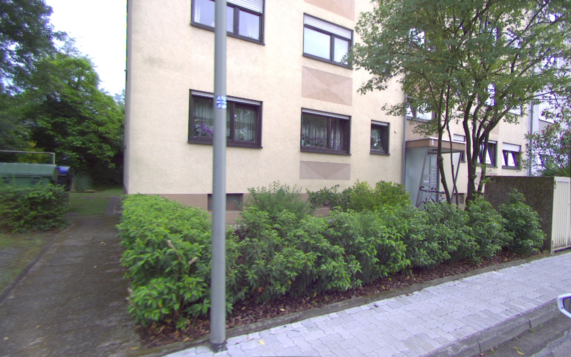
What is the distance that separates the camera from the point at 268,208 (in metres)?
5.55

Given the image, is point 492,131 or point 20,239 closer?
point 20,239

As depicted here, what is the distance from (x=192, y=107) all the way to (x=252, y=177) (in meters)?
2.31

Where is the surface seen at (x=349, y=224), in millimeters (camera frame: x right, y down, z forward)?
(689, 471, 3271)

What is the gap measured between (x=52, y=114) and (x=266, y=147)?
925 inches

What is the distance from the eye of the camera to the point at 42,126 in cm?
2198

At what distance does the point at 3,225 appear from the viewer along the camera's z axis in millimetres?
6313

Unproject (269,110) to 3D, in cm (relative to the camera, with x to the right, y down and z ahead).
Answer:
(-52, -189, 819)

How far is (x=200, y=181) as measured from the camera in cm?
728

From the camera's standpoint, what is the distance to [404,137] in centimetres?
1107

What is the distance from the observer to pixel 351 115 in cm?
969

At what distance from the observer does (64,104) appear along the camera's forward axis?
74.8 feet

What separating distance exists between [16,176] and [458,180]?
599 inches

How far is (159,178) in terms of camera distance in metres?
6.81

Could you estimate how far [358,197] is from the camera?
6.86 metres

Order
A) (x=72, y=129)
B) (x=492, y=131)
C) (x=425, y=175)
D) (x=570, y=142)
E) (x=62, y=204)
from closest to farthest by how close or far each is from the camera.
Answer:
1. (x=62, y=204)
2. (x=570, y=142)
3. (x=425, y=175)
4. (x=492, y=131)
5. (x=72, y=129)

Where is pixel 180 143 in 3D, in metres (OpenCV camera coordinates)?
(-2.57, -0.86, 7.02)

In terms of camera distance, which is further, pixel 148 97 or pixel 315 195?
pixel 315 195

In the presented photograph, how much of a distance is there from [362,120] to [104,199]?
1193 centimetres

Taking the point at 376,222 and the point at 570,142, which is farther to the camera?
the point at 570,142

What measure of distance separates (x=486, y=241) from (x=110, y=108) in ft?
89.3

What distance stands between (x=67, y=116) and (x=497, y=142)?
29.2 metres

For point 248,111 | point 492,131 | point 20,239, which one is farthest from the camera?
point 492,131
